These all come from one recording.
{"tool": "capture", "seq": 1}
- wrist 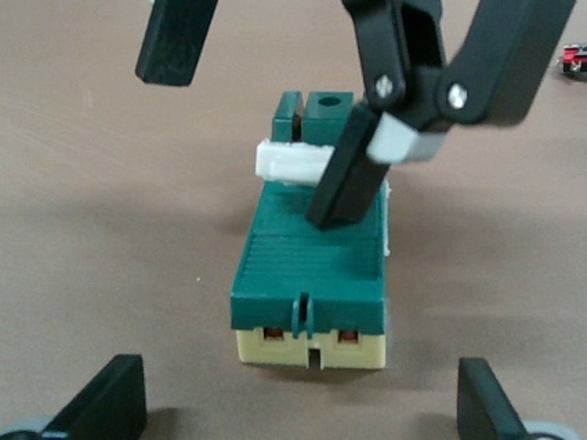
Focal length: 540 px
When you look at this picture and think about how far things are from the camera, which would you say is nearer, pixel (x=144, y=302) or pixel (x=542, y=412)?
pixel (x=542, y=412)
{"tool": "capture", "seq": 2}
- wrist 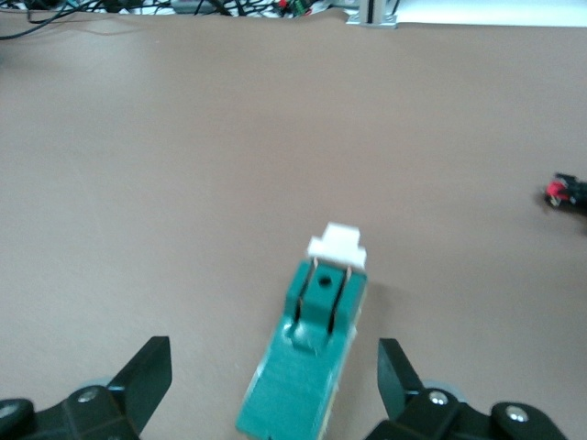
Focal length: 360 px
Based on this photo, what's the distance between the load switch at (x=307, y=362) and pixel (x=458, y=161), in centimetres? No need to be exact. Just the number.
26
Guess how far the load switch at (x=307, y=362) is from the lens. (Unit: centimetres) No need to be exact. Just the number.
21
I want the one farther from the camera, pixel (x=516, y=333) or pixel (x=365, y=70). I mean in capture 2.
pixel (x=365, y=70)
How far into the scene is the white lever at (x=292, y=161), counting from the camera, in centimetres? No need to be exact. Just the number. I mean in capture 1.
17
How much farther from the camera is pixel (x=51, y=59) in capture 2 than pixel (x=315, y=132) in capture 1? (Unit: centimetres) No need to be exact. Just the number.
42
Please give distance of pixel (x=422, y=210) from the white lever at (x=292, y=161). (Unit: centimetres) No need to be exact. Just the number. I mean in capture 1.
8
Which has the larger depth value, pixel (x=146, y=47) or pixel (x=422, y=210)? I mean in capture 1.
pixel (x=422, y=210)
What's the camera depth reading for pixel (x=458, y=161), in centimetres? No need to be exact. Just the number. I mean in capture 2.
35
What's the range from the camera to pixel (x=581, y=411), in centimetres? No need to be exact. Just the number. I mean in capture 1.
15
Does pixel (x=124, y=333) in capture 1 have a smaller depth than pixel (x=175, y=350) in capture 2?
yes
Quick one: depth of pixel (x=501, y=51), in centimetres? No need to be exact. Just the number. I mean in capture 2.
49
